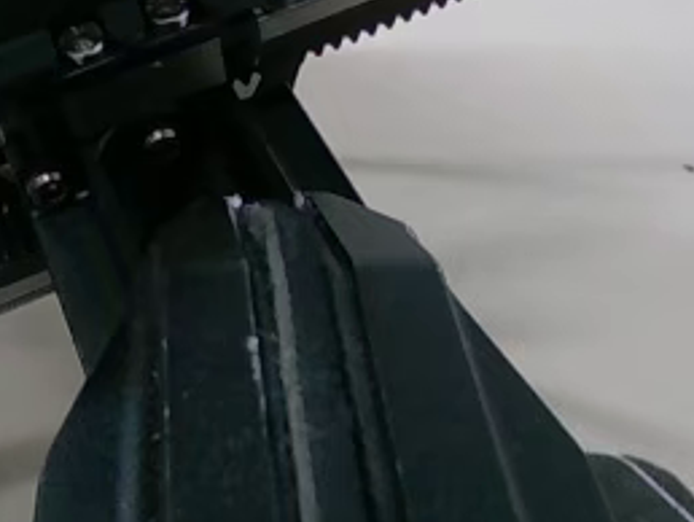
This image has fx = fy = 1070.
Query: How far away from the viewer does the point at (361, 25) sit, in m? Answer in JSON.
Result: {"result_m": 0.128}
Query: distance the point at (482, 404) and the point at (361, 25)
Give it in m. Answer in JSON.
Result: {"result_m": 0.070}
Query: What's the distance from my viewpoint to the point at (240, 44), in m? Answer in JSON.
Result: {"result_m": 0.119}
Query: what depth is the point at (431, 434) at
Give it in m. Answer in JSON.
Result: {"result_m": 0.066}
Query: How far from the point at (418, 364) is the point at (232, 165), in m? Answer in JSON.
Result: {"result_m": 0.060}
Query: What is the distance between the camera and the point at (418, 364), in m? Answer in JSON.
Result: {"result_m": 0.070}
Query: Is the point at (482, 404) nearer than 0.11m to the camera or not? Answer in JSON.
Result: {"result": true}
